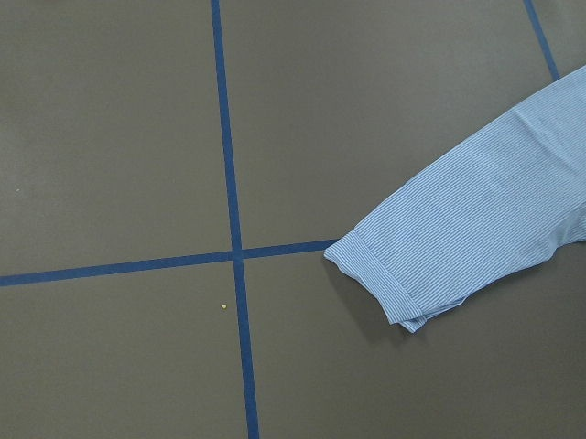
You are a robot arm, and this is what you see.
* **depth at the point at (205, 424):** 386 millimetres
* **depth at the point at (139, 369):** 397 millimetres
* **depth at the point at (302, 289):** 426 millimetres
